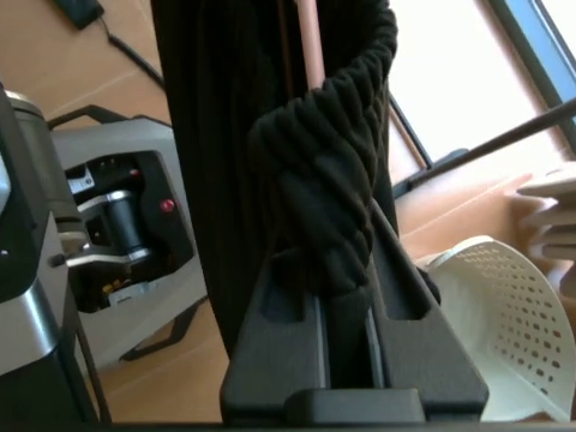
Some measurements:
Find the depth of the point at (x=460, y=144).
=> Maybe 44.1 in.
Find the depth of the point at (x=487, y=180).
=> Maybe 44.3 in.
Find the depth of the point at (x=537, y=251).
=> Maybe 44.5 in.
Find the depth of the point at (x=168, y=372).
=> Maybe 43.7 in.
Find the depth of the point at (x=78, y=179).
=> Maybe 36.4 in.
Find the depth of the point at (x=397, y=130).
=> Maybe 44.5 in.
